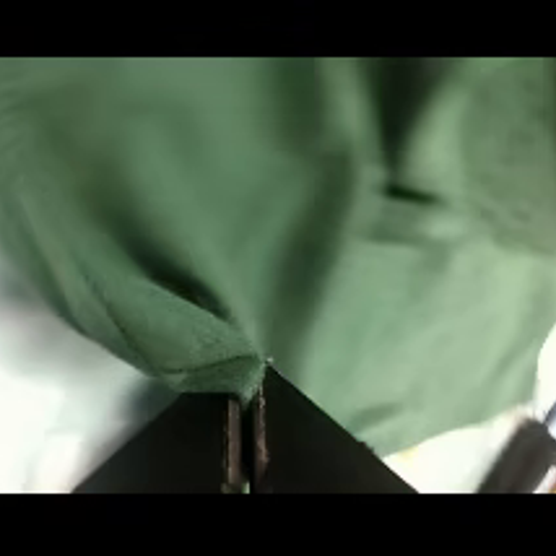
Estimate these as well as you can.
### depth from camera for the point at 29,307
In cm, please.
About 15 cm.

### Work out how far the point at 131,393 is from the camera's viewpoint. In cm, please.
19 cm.

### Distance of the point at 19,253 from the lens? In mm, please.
It's roughly 142 mm from the lens.

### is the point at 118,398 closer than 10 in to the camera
yes

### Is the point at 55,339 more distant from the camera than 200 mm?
no

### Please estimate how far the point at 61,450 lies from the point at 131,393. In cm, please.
It's about 3 cm.

